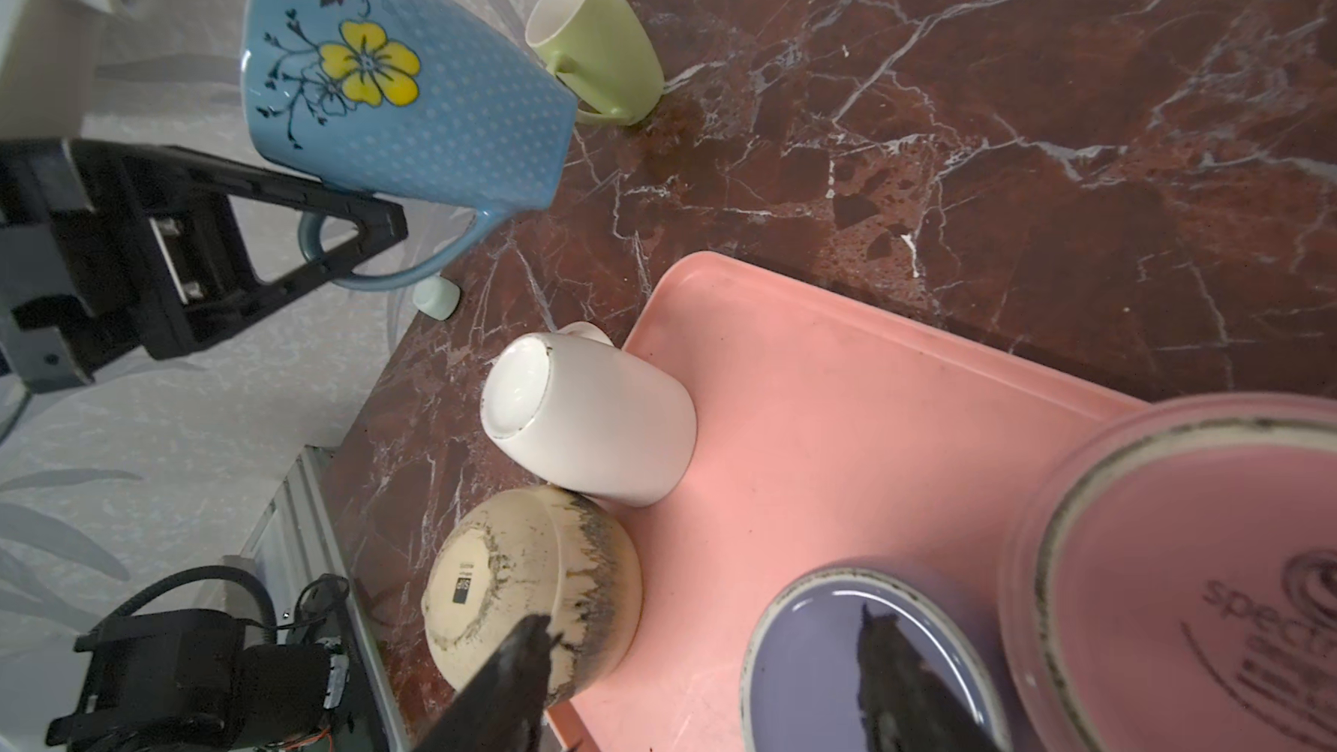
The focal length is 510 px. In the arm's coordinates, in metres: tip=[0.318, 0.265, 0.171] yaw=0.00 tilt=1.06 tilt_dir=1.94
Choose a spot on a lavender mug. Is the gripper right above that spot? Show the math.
Lavender mug: at (806, 666)
Spot straight below the gripper: (836, 639)
Error right in the picture: about -0.011 m
Error up in the picture: about -0.006 m
Picture right, in the arm's axes = (cos(yaw), sin(yaw)) = (cos(0.00), sin(0.00)) = (1.000, 0.000)
Picture up, in the arm's axes = (-sin(yaw), cos(yaw)) = (0.000, 1.000)
Move = error right * picture right + error up * picture up = -0.011 * (1.000, 0.000) + (-0.006) * (0.000, 1.000) = (-0.011, -0.006) m
New position = tip + move = (0.318, 0.265) + (-0.011, -0.006) = (0.307, 0.259) m
Distance to move = sqrt((-0.011)^2 + (-0.006)^2) = 0.013 m
Lined up (within 0.02 m)? 0.013 < 0.02, so yes
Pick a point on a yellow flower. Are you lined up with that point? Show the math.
Yellow flower: at (369, 62)
Spot straight below the gripper: (836, 639)
Error right in the picture: about -0.096 m
Error up in the picture: about 0.160 m
Picture right, in the arm's axes = (cos(yaw), sin(yaw)) = (cos(0.00), sin(0.00)) = (1.000, 0.000)
Picture up, in the arm's axes = (-sin(yaw), cos(yaw)) = (0.000, 1.000)
Move = error right * picture right + error up * picture up = -0.096 * (1.000, 0.000) + 0.160 * (0.000, 1.000) = (-0.096, 0.160) m
New position = tip + move = (0.318, 0.265) + (-0.096, 0.160) = (0.222, 0.425) m
Distance to move = sqrt((-0.096)^2 + 0.160^2) = 0.187 m
Lined up (within 0.02 m)? 0.187 >= 0.02, so no
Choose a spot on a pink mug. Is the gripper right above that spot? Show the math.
Pink mug: at (1243, 597)
Spot straight below the gripper: (836, 639)
Error right in the picture: about 0.085 m
Error up in the picture: about 0.007 m
Picture right, in the arm's axes = (cos(yaw), sin(yaw)) = (cos(0.00), sin(0.00)) = (1.000, 0.000)
Picture up, in the arm's axes = (-sin(yaw), cos(yaw)) = (0.000, 1.000)
Move = error right * picture right + error up * picture up = 0.085 * (1.000, 0.000) + 0.007 * (0.000, 1.000) = (0.085, 0.007) m
New position = tip + move = (0.318, 0.265) + (0.085, 0.007) = (0.403, 0.272) m
Distance to move = sqrt(0.085^2 + 0.007^2) = 0.085 m
Lined up (within 0.02 m)? 0.085 >= 0.02, so no
